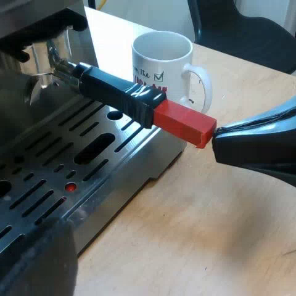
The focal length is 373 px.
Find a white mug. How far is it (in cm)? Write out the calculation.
Pixel: (164, 64)
Edge pixels: (132, 45), (211, 84)
Apparent size = √((211 - 132)² + (84 - 45)²) = 88 px
Real size ≈ 11.6 cm
Distance from the camera = focal length · real size / apparent size = 373 · 11.6 / 88 = 49.2 cm
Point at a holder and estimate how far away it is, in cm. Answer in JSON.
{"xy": [52, 70], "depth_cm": 32.0}
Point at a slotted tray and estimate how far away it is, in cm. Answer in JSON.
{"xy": [68, 185], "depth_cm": 36.2}
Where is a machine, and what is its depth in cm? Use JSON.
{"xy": [11, 123], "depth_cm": 38.8}
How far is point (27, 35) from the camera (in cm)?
29.1
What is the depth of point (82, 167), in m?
0.377
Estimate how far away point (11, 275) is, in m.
0.083
